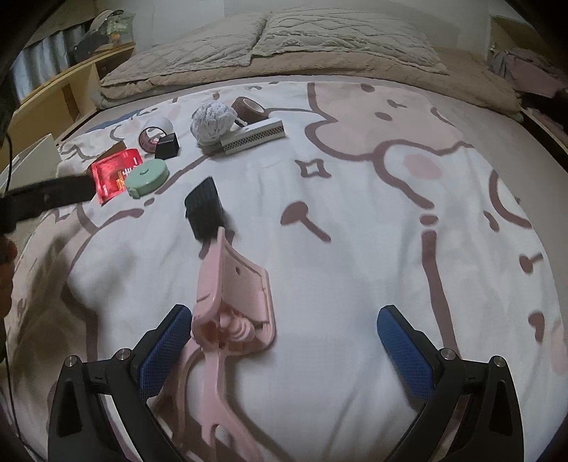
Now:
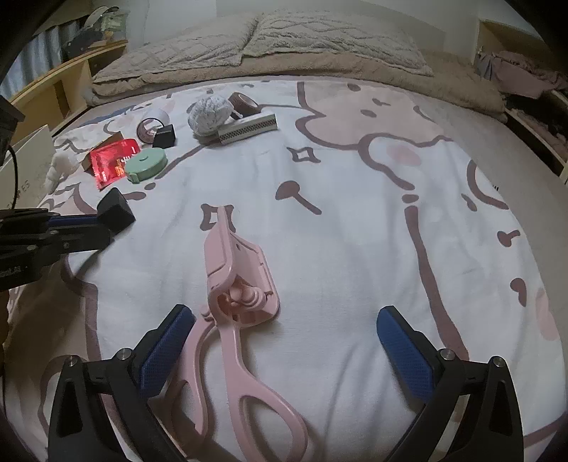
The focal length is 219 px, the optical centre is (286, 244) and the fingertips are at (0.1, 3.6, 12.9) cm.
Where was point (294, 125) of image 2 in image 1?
[303, 132]
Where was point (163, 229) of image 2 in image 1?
[162, 252]
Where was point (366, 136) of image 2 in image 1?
[381, 144]
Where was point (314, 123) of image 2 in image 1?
[325, 129]
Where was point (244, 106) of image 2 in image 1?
[249, 111]
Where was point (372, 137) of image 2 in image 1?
[388, 144]
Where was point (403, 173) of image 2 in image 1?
[421, 189]
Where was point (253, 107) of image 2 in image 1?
[259, 113]
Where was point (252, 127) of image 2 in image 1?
[258, 135]
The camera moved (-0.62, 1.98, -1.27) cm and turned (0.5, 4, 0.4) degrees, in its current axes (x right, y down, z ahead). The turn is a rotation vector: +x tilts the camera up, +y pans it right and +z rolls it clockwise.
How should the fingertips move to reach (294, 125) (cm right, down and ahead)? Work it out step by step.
Same point in image 1: (303, 132)
Lens distortion: too large to triangulate
Depth ≈ 22.3 cm
Right of the camera ≈ 0.9 cm
Down from the camera ≈ -13.5 cm
Offset = (right, down, depth) − fingertips = (0.9, -13.5, 22.3) − (0.1, 3.6, 12.9) = (0.8, -17.1, 9.4) cm
Is that point where the fingertips would close? no
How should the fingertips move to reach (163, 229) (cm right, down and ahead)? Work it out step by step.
Same point in image 1: (162, 252)
Lens distortion: too large to triangulate
Depth ≈ 13.4 cm
Right of the camera ≈ -8.4 cm
Down from the camera ≈ -1.0 cm
Offset = (right, down, depth) − fingertips = (-8.4, -1.0, 13.4) − (0.1, 3.6, 12.9) = (-8.5, -4.6, 0.5) cm
Is that point where the fingertips would close? no
